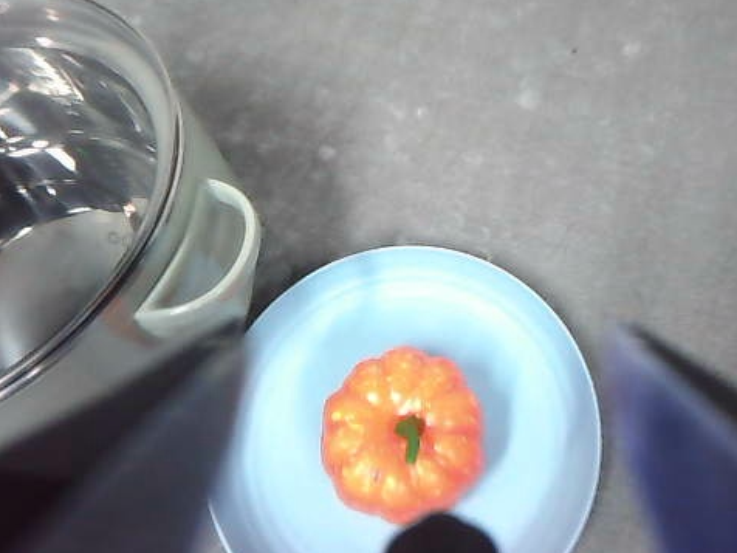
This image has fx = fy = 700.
To face the orange pumpkin head-on, the hand should translate 1.2 cm left and 13.7 cm down.
The separation between the fingertips and the blue plate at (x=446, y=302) measures 27.1 cm.
The approach-axis offset between the TCP and the lid is 25.9 cm.
Horizontally, the lid is offset from the gripper to the left.
Depth-wise, along the approach, the orange pumpkin lies in front of the fingers by 13.9 cm.
